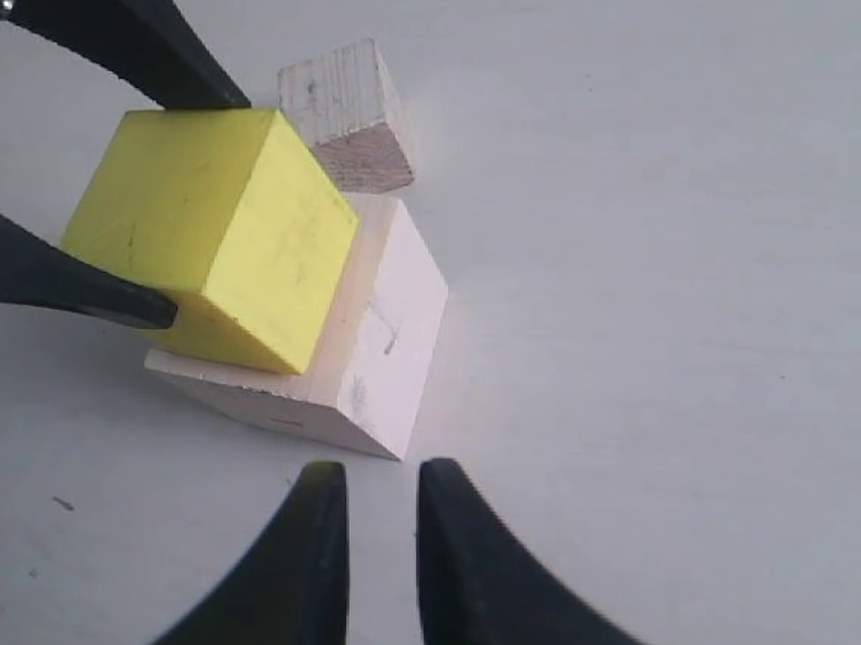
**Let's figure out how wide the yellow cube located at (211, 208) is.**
3.3 in

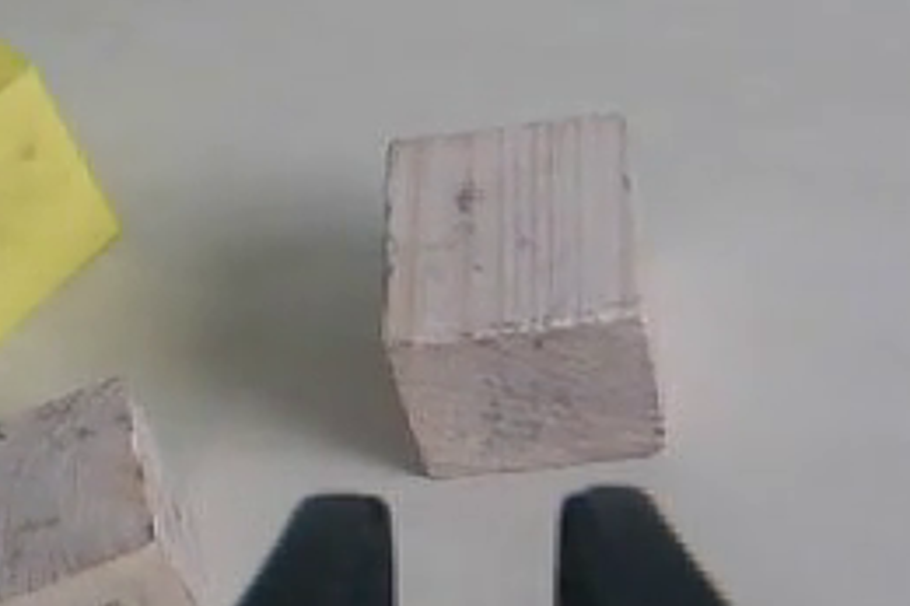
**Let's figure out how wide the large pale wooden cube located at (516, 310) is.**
1.9 in

